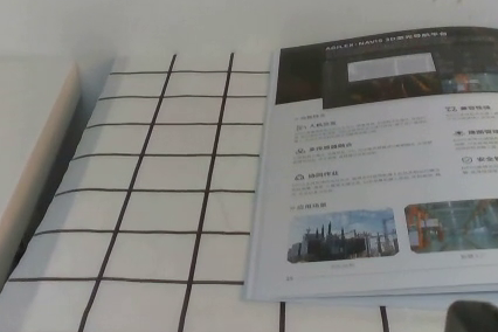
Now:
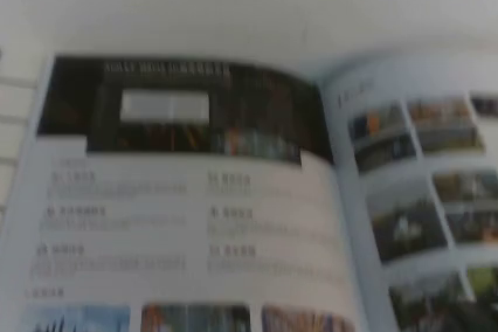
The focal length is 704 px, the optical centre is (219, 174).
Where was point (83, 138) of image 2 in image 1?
[319, 99]
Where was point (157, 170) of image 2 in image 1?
[394, 111]
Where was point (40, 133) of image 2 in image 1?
[279, 101]
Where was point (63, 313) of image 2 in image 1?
[329, 219]
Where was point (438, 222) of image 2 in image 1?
out of view
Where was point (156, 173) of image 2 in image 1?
[393, 113]
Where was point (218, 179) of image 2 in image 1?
[456, 111]
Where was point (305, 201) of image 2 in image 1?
out of view
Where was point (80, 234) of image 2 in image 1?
[331, 163]
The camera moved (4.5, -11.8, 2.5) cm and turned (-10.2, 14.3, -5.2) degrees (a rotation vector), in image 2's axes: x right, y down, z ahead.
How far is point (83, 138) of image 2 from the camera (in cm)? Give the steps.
Same point in image 1: (319, 99)
Lens distortion: small
Without the rotation = (319, 99) rotated by (10.2, -14.3, 5.2) degrees = (155, -30)
Disparity in y = -30 - 138 = -168 px
Pixels from centre = -30 - 174 = -204 px
Depth = (focal length × move down - pixels from centre × move ahead) / disparity = (704 × (-11.8) - (-204) × 2.5) / (-168) = (-8307.2 - (-510)) / (-168) = -7797.2 / (-168) = 46.4 cm
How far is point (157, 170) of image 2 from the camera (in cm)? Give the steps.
Same point in image 1: (394, 111)
Lens distortion: small
Without the rotation = (394, 111) rotated by (10.2, -14.3, 5.2) degrees = (228, -7)
Disparity in y = -7 - 170 = -177 px
Pixels from centre = -7 - 174 = -181 px
Depth = (focal length × move down - pixels from centre × move ahead) / disparity = (704 × (-11.8) - (-181) × 2.5) / (-177) = (-8307.2 - (-452.5)) / (-177) = -7854.7 / (-177) = 44.4 cm
